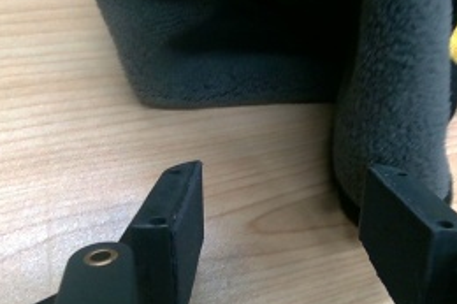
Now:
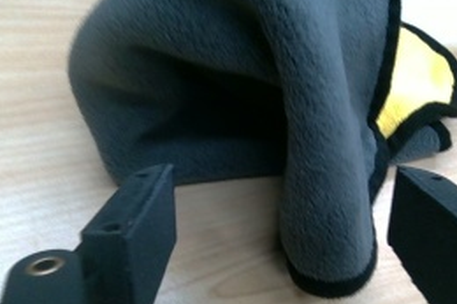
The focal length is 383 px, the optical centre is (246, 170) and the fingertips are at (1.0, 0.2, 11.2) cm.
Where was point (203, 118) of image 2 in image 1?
[242, 25]
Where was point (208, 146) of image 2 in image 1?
[248, 62]
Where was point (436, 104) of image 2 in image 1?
out of view
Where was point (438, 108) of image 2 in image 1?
out of view
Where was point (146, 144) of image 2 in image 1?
[175, 55]
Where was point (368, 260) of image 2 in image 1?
[447, 193]
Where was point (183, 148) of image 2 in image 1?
[219, 63]
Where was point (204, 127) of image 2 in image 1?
[244, 37]
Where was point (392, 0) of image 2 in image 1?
out of view
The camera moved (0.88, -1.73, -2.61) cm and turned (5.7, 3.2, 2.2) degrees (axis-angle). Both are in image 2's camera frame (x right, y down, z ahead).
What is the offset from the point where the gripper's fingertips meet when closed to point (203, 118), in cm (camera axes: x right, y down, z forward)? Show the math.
In image 1: (242, 25)
Lens distortion: small
With the camera's turn undone = (242, 25) rotated by (-5.7, -3.2, -2.2) degrees = (216, 67)
Disparity in y = 67 - 118 = -51 px
Pixels from centre = 67 - 170 = -103 px
Depth = (focal length * move down - pixels from centre * move ahead) / disparity = (383 * (-1.73) - (-103) * (-2.61)) / (-51) = (-662.59 - 268.83) / (-51) = -931.42 / (-51) = 18.3 cm
Right of the camera = (x - centre x) * depth / focal length = (203 - 246) * 18.3 / 383 = -2.1 cm
Down from the camera = (y - centre y) * depth / focal length = (118 - 170) * 18.3 / 383 = -2.5 cm
From the fingertips = (right, down, depth) - fingertips = (-2.1, -2.5, 18.3) - (1.0, 0.2, 11.2) = (-3.1, -2.7, 7.1) cm
Between the fingers? no
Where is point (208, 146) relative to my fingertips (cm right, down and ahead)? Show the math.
In image 1: (248, 62)
Lens distortion: small
With the camera's turn undone = (248, 62) rotated by (-5.7, -3.2, -2.2) degrees = (223, 102)
Disparity in y = 102 - 146 = -44 px
Pixels from centre = 102 - 170 = -68 px
Depth = (focal length * move down - pixels from centre * move ahead) / disparity = (383 * (-1.73) - (-68) * (-2.61)) / (-44) = (-662.59 - 177.48) / (-44) = -840.07 / (-44) = 19.1 cm
Right of the camera = (x - centre x) * depth / focal length = (208 - 246) * 19.1 / 383 = -1.9 cm
Down from the camera = (y - centre y) * depth / focal length = (146 - 170) * 19.1 / 383 = -1.2 cm
From the fingertips = (right, down, depth) - fingertips = (-1.9, -1.2, 19.1) - (1.0, 0.2, 11.2) = (-2.9, -1.4, 7.9) cm
Between the fingers? no
